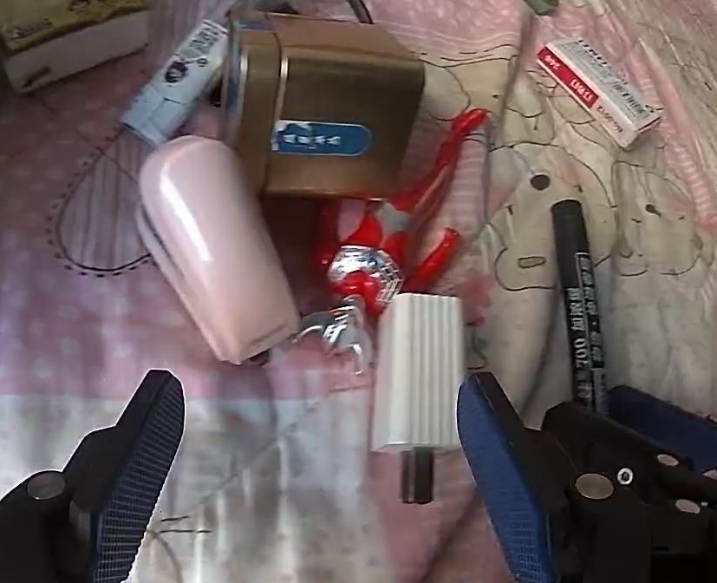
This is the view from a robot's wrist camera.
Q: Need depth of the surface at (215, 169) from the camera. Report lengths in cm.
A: roughly 13 centimetres
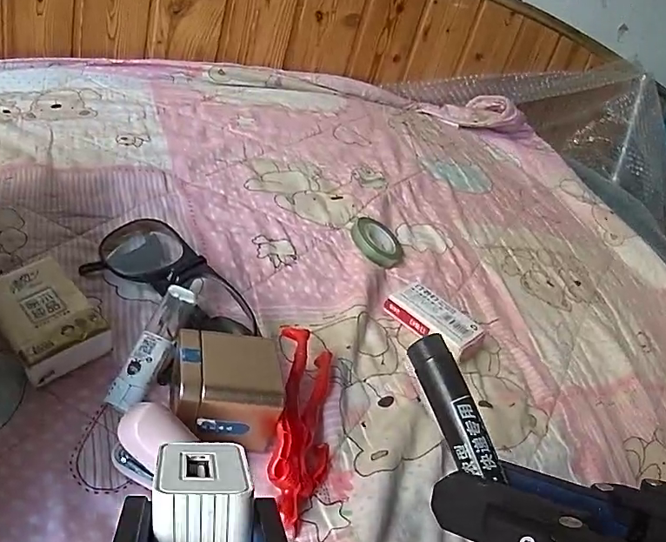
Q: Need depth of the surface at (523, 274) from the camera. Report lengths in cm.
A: roughly 53 centimetres
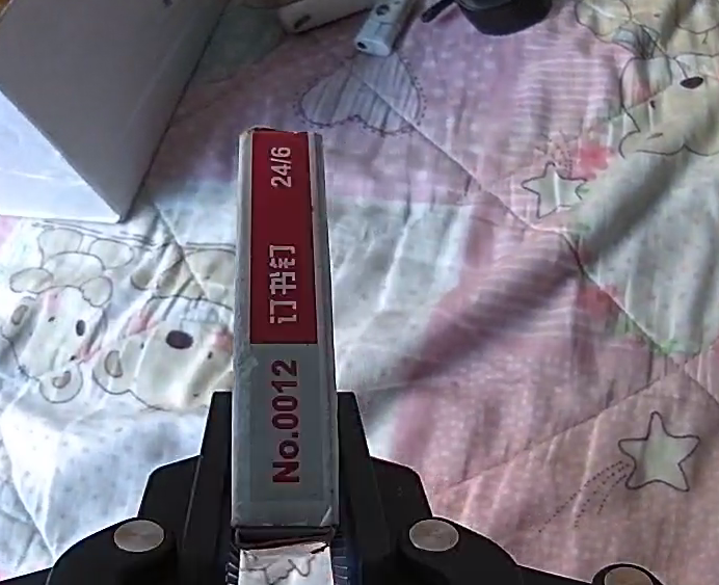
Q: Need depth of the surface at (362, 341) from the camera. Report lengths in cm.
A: roughly 23 centimetres
